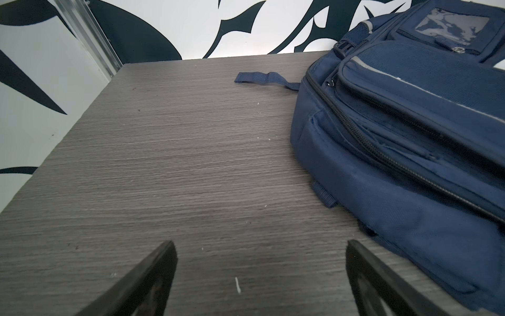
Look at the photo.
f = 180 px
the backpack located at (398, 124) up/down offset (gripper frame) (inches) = up: 1.5
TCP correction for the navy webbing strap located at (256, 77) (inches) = right: 0.1, up: 2.3
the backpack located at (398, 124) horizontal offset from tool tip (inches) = right: 5.0
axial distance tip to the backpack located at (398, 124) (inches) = 3.5
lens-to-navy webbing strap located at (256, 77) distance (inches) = 12.5
